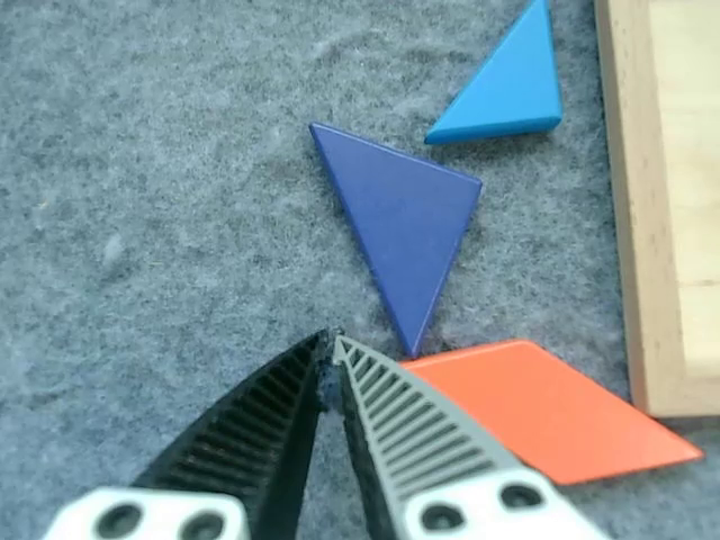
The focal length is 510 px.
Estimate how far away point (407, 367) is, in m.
0.124
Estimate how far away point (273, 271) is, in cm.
13.8
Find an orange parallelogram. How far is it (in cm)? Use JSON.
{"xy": [552, 411], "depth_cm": 11.9}
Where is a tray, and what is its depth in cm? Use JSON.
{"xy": [654, 203], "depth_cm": 12.2}
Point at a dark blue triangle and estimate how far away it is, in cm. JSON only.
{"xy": [399, 225], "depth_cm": 12.6}
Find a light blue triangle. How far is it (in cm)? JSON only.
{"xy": [507, 91], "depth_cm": 12.7}
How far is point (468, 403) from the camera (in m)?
0.122
